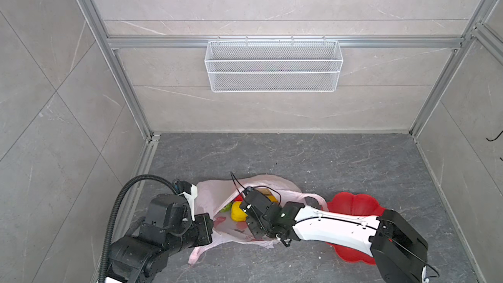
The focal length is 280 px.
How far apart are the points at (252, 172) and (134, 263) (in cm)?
68.2
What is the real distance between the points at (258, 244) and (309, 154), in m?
0.511
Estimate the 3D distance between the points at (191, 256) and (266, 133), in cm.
70.0
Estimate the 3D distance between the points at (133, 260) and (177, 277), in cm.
45.6
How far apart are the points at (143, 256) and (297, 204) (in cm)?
33.8
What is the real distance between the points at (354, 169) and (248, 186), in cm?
51.0
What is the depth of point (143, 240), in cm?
50.3
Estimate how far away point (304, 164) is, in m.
1.125
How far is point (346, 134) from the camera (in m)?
1.236
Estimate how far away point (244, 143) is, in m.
1.203
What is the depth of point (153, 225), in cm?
49.9
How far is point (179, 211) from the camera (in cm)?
52.1
